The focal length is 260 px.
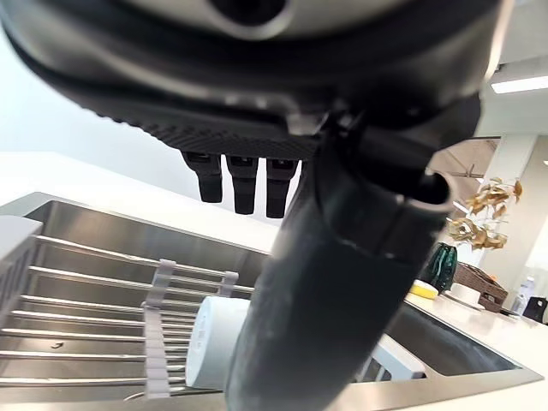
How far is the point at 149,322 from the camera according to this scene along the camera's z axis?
0.321 m

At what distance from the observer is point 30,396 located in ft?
0.490

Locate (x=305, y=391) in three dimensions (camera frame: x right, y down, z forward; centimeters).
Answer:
(0.5, 4.8, 7.1)

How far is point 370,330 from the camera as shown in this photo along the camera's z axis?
0.062 meters

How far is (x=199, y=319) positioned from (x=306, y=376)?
0.757 ft

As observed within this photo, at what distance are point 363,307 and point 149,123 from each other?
0.066 meters

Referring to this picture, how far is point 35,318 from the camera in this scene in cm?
27.1

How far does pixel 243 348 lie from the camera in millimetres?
78

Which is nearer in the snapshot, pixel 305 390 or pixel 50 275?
pixel 305 390

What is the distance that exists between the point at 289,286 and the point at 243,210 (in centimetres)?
11.0

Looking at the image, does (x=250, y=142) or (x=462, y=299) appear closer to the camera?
(x=250, y=142)

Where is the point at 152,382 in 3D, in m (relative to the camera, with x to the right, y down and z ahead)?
(-0.118, 0.147, 0.230)

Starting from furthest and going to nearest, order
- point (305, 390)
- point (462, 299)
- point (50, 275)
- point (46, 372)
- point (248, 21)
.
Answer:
point (462, 299)
point (50, 275)
point (46, 372)
point (305, 390)
point (248, 21)

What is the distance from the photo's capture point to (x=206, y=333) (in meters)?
0.243

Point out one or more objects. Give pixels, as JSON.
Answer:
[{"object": "cup", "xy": [217, 343]}]

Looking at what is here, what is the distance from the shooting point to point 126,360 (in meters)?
0.274

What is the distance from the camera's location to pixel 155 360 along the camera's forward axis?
0.851 feet

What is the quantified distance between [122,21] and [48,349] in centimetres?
34.0
